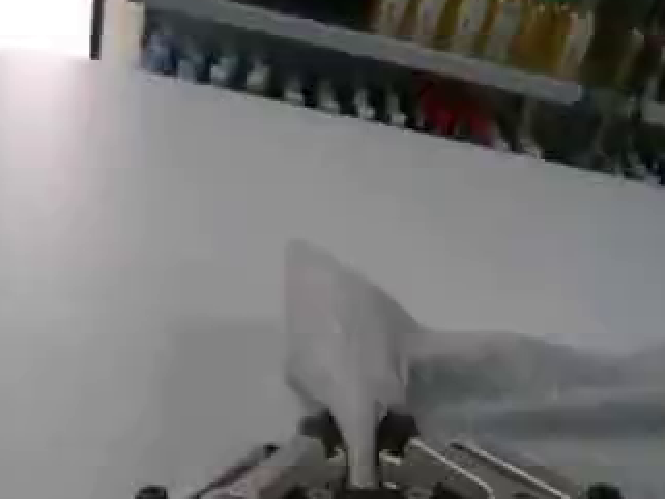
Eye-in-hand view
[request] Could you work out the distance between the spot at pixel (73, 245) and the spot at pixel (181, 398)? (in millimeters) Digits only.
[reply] 113
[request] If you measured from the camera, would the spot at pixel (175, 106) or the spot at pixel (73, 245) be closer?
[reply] spot at pixel (73, 245)
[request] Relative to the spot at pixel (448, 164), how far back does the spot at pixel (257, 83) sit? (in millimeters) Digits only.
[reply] 774
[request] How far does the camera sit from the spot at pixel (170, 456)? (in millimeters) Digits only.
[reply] 224
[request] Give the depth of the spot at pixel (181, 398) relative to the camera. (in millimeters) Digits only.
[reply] 248
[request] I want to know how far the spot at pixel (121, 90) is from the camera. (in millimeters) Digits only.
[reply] 521
